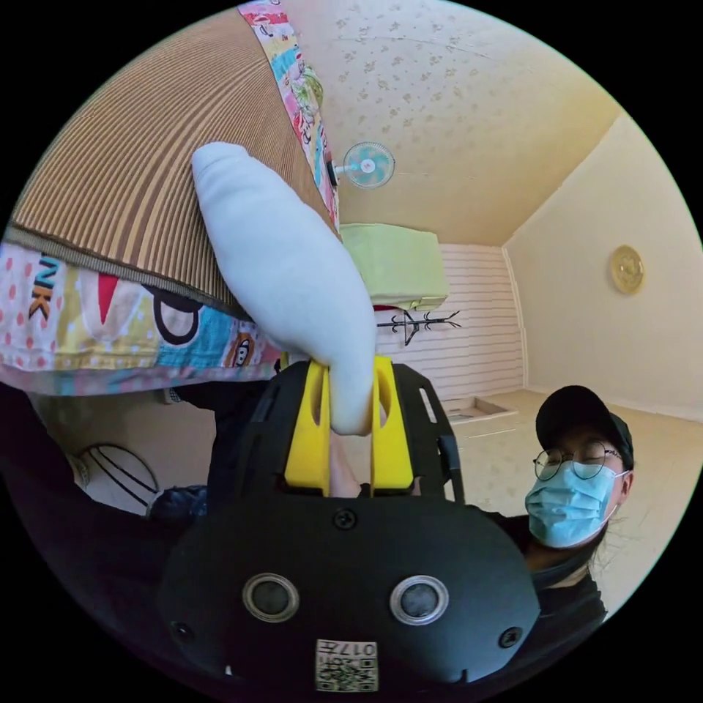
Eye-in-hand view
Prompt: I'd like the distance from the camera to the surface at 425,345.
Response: 134.0 in.

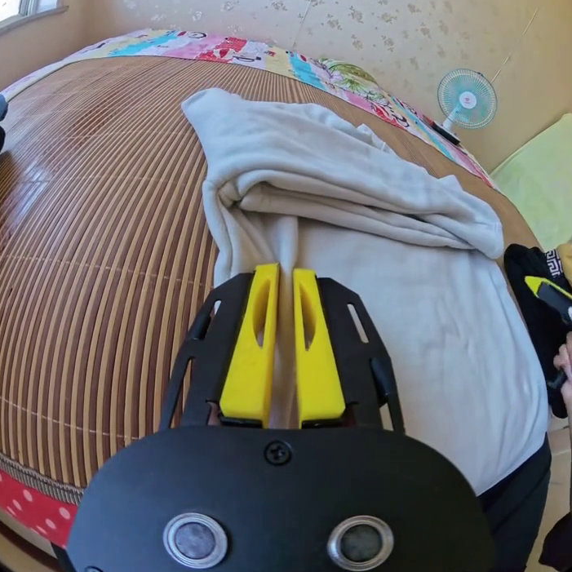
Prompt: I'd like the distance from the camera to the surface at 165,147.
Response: 10.2 in.

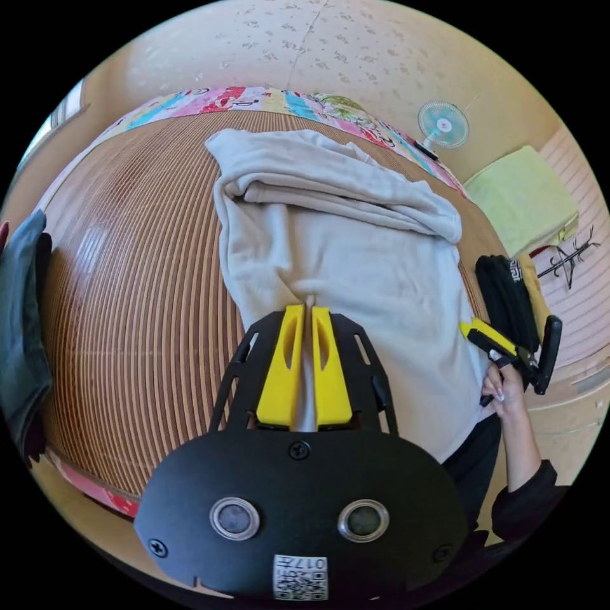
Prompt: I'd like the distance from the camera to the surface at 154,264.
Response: 7.4 in.

